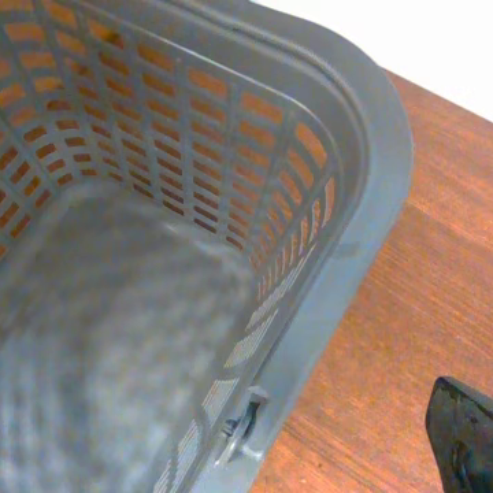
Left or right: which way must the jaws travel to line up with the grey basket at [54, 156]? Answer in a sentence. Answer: For the grey basket at [54, 156], it's left.
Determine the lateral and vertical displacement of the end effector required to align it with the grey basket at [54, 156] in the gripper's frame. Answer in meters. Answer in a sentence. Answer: Move 0.151 metres left and 0.036 metres down.
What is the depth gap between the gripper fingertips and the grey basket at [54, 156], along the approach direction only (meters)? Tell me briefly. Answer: Something like 0.346 metres.
